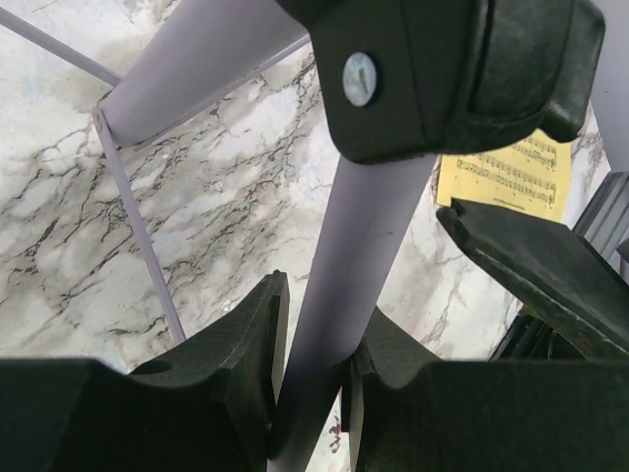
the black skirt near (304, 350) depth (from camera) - not in the image
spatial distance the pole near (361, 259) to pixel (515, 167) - 0.415 m
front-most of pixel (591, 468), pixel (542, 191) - pixel (591, 468)
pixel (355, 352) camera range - 0.090 m
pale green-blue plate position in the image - no pale green-blue plate visible
